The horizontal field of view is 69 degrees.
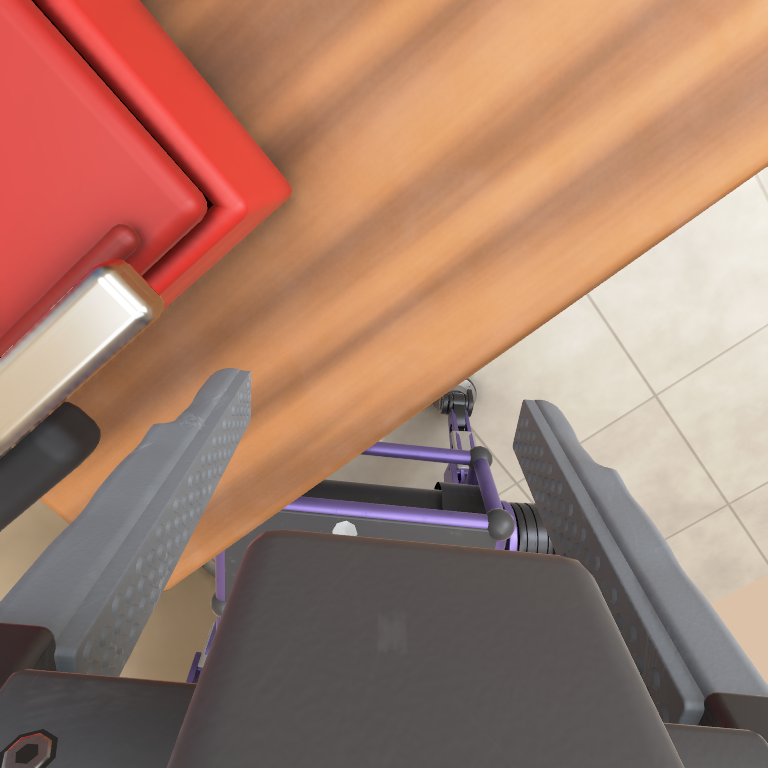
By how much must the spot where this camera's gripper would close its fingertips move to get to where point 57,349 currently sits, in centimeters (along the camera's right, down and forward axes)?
(-8.1, -1.6, -3.2)

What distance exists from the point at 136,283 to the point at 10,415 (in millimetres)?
50

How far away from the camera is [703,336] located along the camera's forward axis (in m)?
1.118

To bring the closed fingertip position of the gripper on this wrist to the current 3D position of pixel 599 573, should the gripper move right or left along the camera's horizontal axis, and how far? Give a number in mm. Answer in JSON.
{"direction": "right", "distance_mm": 40}

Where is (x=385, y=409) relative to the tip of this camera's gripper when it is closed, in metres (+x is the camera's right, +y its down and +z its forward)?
(0.000, 0.007, 0.155)

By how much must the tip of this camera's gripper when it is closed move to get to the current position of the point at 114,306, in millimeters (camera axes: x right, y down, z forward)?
(-65, -26, -36)

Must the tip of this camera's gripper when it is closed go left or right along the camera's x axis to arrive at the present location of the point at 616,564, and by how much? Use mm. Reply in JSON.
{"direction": "right", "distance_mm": 42}

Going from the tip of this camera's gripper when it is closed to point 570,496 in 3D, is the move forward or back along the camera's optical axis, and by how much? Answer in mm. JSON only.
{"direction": "back", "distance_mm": 47}

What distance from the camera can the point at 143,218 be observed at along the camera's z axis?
17.2 centimetres

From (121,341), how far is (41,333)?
0.062 feet

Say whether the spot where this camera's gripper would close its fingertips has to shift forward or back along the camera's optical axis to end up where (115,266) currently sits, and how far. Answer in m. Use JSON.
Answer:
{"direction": "back", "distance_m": 0.035}

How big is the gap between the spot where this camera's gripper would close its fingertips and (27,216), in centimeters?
12.6

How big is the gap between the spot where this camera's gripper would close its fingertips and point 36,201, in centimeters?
12.5

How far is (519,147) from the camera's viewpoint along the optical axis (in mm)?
268

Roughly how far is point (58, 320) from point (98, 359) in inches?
0.50

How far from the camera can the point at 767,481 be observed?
1.249 m

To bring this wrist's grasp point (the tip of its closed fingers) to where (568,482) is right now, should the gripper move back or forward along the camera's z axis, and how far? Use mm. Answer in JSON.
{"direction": "back", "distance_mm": 44}

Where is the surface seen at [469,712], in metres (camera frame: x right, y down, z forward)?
(0.005, 0.021, 0.035)

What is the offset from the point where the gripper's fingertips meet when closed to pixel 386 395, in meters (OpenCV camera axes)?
(0.001, -0.001, 0.152)

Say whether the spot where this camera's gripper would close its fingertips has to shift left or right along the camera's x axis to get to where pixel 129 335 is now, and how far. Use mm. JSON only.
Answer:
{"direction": "left", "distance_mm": 63}
